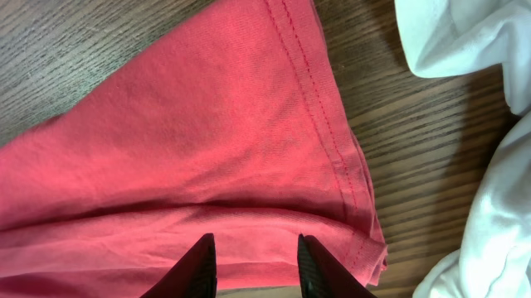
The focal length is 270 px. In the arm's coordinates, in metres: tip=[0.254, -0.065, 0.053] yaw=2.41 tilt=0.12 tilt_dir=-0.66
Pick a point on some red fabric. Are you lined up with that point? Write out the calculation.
Red fabric: pixel (203, 147)
Where the gripper would land: (275, 167)
Error right in the image ≈ -0.041 m
Error up in the image ≈ 0.008 m
Image right, in the arm's axes = (cos(yaw), sin(yaw)) = (cos(2.41), sin(2.41)) = (-0.744, 0.668)
Image up, in the arm's axes = (-sin(yaw), cos(yaw)) = (-0.668, -0.744)
Move = error right × image right + error up × image up = -0.041 × (-0.744, 0.668) + 0.008 × (-0.668, -0.744) = (0.025, -0.033) m
Target = tip + move = (0.254, -0.065) + (0.025, -0.033) = (0.279, -0.098) m
Distance to move = √(0.025² + (-0.033)²) = 0.041 m
Lined up (within 0.02 m)? 0.041 ≥ 0.02, so no
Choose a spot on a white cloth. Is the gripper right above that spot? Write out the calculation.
White cloth: pixel (465, 36)
Where the gripper would land: (275, 167)
Error right in the image ≈ 0.074 m
Error up in the image ≈ 0.068 m
Image right, in the arm's axes = (cos(yaw), sin(yaw)) = (cos(2.41), sin(2.41)) = (-0.744, 0.668)
Image up, in the arm's axes = (-sin(yaw), cos(yaw)) = (-0.668, -0.744)
Move = error right × image right + error up × image up = 0.074 × (-0.744, 0.668) + 0.068 × (-0.668, -0.744) = (-0.100, -0.001) m
Target = tip + move = (0.254, -0.065) + (-0.100, -0.001) = (0.154, -0.066) m
Distance to move = √((-0.100)² + (-0.001)²) = 0.100 m
Lined up (within 0.02 m)? 0.100 ≥ 0.02, so no
